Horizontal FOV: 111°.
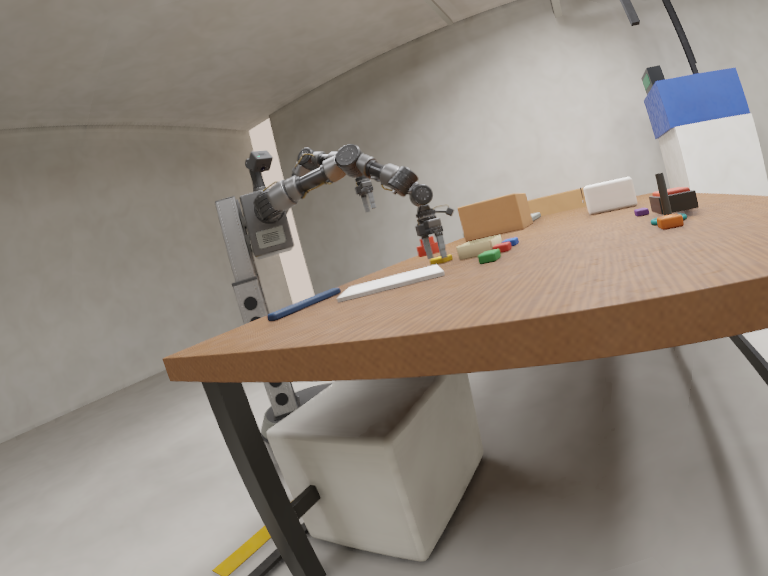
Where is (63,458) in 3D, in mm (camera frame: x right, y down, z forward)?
(-2551, 1357, 2234)

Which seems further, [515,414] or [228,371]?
[515,414]

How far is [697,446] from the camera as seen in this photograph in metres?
0.981

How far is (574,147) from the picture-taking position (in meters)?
4.550

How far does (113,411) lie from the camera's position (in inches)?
132.93

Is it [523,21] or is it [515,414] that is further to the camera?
[523,21]

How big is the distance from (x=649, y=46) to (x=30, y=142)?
820.6cm

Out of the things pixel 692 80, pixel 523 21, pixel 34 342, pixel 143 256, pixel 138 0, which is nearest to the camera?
pixel 138 0

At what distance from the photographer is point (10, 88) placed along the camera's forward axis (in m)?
2.594

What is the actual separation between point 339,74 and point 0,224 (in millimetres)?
5481

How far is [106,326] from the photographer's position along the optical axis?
438.4 cm

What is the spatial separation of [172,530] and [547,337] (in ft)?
5.563

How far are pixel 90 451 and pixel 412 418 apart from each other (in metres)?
2.861

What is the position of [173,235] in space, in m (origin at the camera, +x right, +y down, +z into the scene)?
(-3.254, -0.812, 5.528)

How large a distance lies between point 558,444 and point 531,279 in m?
1.029

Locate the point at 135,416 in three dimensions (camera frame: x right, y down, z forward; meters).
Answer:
(-2.306, 1.193, 3.063)

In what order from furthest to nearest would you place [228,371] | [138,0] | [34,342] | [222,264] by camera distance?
[222,264]
[34,342]
[138,0]
[228,371]

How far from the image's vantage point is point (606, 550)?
2.537 feet

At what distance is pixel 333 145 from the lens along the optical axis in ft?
20.485

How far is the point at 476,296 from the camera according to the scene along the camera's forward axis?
62.8 centimetres

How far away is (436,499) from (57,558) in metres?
1.712

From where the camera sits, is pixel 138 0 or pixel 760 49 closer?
pixel 138 0

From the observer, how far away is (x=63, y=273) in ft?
12.903
